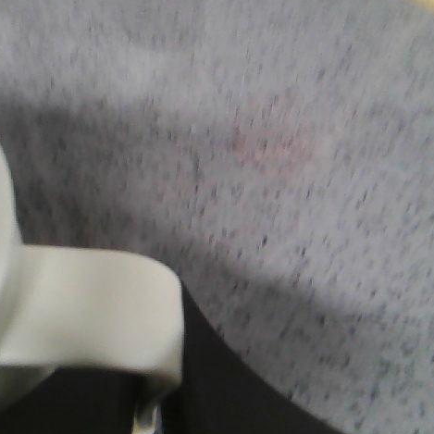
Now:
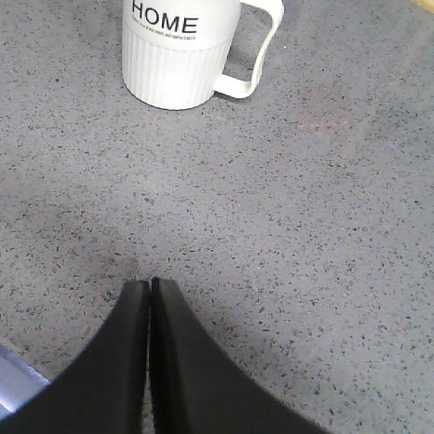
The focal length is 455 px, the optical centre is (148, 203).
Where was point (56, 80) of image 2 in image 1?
out of view
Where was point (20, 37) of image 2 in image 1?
out of view
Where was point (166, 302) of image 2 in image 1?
on the gripper
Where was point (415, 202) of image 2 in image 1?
out of view
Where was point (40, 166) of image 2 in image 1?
out of view
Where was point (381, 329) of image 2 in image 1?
out of view
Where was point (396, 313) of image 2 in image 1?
out of view
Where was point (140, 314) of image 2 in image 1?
on the gripper
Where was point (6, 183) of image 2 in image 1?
out of view
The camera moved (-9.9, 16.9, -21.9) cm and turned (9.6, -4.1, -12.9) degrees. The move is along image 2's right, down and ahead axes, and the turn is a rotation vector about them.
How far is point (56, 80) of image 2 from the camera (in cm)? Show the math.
Match in image 1: out of view, so can't triangulate
Depth by eye ≈ 35.0 cm
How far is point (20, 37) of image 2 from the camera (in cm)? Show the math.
Match in image 1: out of view, so can't triangulate
Depth by eye ≈ 37.5 cm
